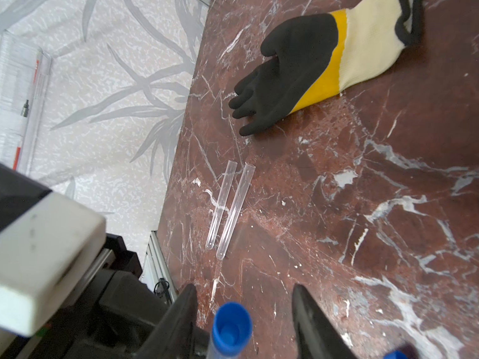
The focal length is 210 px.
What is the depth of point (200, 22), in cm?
65.0
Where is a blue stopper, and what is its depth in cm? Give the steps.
Location: (231, 328)
Edges: (212, 324), (251, 334)
Apparent size = sqrt((251 - 212)^2 + (334 - 324)^2) = 40 px
True size ≈ 1.6 cm
Depth = focal length * true size / apparent size = 210 * 1.6 / 40 = 8.4 cm
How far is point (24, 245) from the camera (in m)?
0.062
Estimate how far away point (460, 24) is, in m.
0.144
